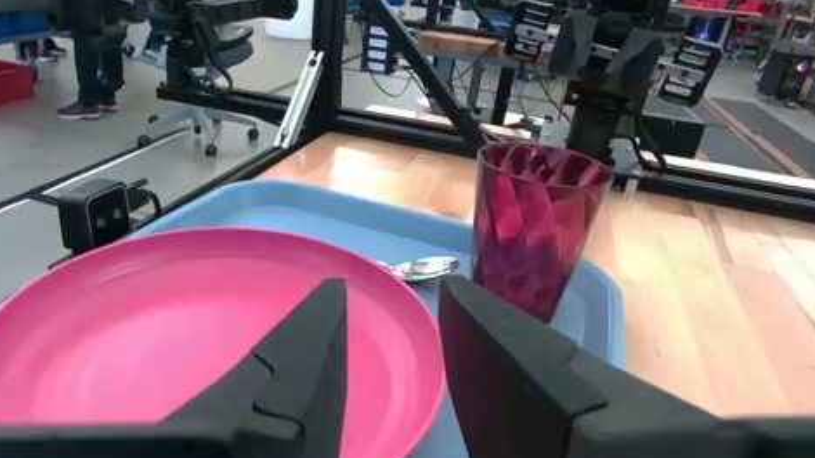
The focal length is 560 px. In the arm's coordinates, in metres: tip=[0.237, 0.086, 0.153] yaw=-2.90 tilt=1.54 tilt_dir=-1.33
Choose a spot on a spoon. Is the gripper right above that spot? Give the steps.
Spoon: at (423, 269)
Spot straight below the gripper: below the picture
Offset right in the picture ~ 0.059 m
Offset up in the picture ~ 0.291 m
Picture right, in the arm's axes = (cos(yaw), sin(yaw)) = (cos(-2.90), sin(-2.90)) = (-0.971, -0.239)
Picture up, in the arm's axes = (-sin(yaw), cos(yaw)) = (0.239, -0.971)
Move = offset right * picture right + offset up * picture up = 0.059 * (-0.971, -0.239) + 0.291 * (0.239, -0.971) = (0.012, -0.297) m
Goal = tip + move = (0.237, 0.086) + (0.012, -0.297) = (0.249, -0.211) m
Length of the move = sqrt(0.012**2 + (-0.297)**2) = 0.297 m
Lined up (within 0.02 m)? 0.297 >= 0.02, so no
